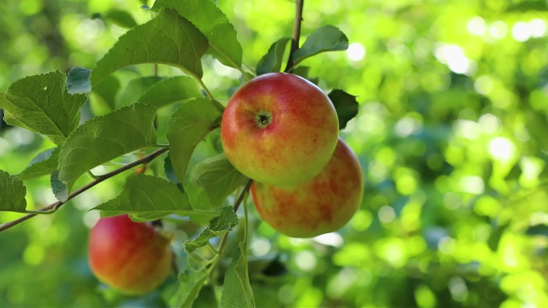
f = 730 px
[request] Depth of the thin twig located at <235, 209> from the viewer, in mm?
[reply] About 487 mm
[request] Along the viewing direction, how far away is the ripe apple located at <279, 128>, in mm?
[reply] About 437 mm
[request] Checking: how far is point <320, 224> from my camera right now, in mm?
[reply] About 502 mm
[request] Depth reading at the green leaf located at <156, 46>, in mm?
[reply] About 426 mm
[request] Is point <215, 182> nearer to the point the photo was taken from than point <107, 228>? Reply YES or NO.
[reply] YES
